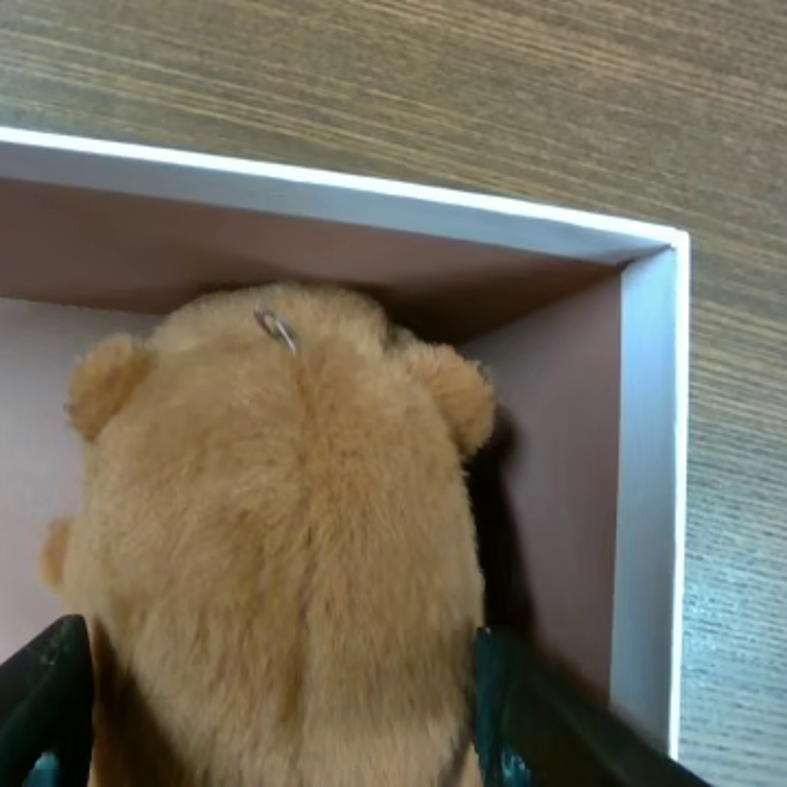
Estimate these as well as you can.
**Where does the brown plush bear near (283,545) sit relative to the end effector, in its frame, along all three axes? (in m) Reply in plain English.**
Measured from the fingertips in the gripper frame, the brown plush bear near (283,545) lies 0.001 m to the left, 0.015 m up and 0.003 m forward.

